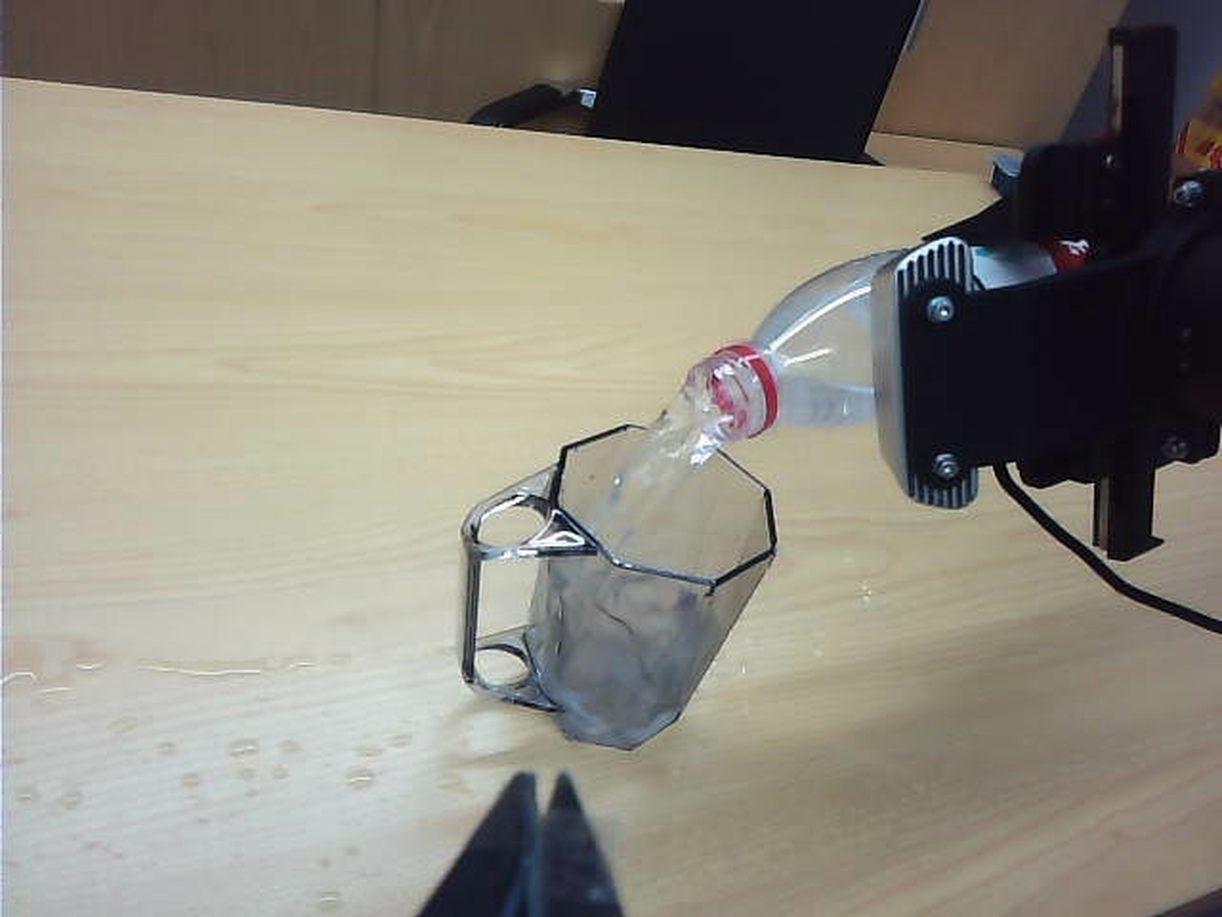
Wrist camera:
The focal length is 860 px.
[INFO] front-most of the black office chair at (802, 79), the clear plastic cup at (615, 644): The clear plastic cup
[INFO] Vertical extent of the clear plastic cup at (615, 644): 0.102 m
